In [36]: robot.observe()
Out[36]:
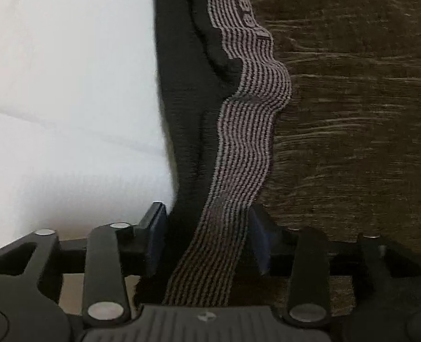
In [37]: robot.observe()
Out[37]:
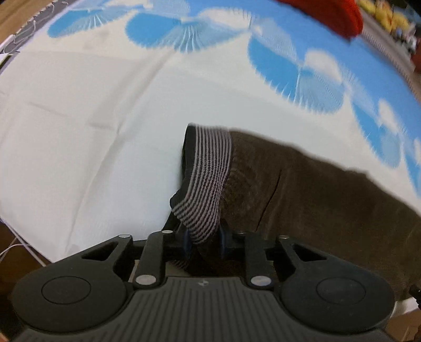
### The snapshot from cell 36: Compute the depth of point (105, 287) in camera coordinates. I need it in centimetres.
7.2

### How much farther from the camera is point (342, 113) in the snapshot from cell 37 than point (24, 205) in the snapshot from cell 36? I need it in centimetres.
17.2

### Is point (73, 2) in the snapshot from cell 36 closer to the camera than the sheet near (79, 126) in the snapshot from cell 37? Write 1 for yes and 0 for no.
1

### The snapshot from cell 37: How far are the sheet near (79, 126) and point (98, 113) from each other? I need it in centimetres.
3.7

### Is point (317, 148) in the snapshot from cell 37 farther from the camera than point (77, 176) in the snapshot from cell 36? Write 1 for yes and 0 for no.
1

